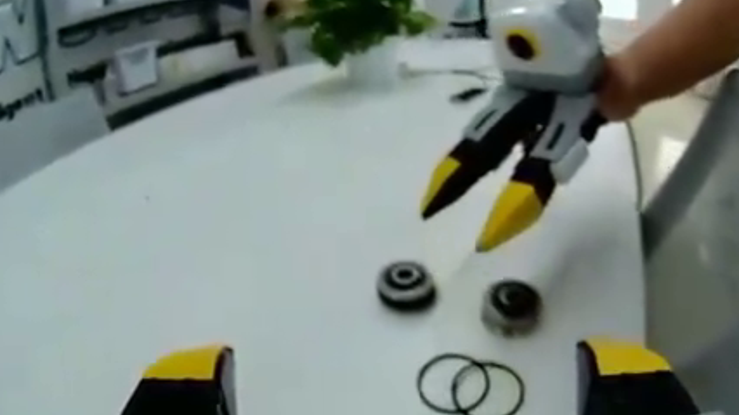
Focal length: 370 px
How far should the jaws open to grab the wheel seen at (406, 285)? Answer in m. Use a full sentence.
The wheel seen at (406, 285) is approximately 0.041 m in width.
